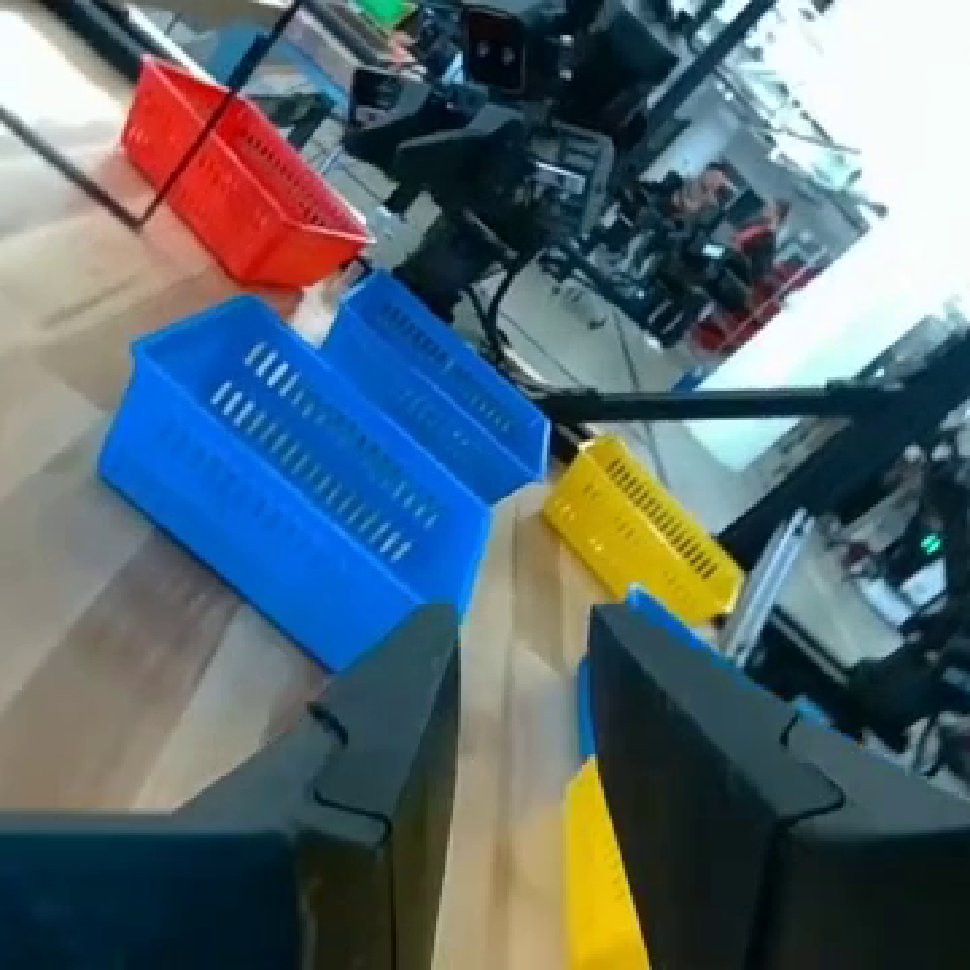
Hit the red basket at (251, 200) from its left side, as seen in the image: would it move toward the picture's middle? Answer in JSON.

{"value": "yes"}

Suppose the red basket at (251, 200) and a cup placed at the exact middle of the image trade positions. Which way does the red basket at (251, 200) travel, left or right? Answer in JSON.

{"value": "right"}

